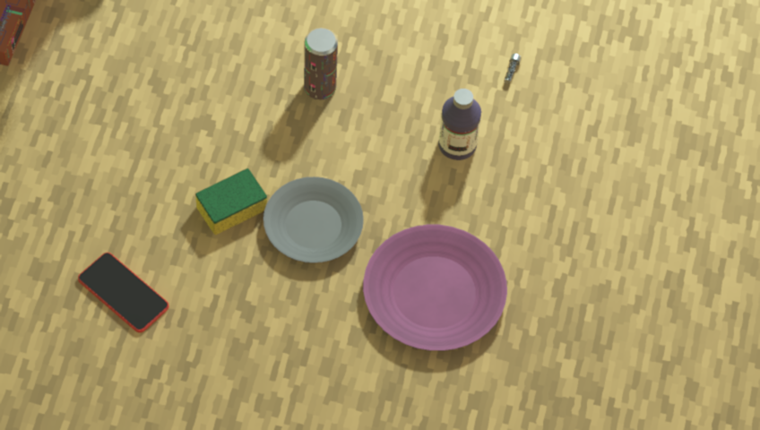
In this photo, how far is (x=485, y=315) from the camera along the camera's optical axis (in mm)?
3271

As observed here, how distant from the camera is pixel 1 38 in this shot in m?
3.47

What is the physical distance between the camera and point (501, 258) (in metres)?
3.34

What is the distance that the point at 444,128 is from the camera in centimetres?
337.9

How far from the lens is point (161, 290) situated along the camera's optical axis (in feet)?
10.79

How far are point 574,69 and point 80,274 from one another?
883 millimetres

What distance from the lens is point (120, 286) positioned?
10.761 ft

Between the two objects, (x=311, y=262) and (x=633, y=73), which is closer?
(x=311, y=262)

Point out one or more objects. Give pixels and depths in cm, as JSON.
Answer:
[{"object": "sponge", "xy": [231, 201], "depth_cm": 332.8}, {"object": "phone", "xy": [123, 292], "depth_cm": 327.5}]

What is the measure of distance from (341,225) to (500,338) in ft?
1.02

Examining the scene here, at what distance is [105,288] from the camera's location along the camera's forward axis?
3.28m

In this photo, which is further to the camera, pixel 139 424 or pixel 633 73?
pixel 633 73

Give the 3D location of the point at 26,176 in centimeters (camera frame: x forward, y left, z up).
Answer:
(338.5, 55.9, 6.2)

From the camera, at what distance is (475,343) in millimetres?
3262

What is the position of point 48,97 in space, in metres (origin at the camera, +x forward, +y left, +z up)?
(3.464, 0.536, 0.191)

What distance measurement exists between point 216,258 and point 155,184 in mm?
166

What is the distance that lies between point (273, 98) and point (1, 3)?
47.6cm
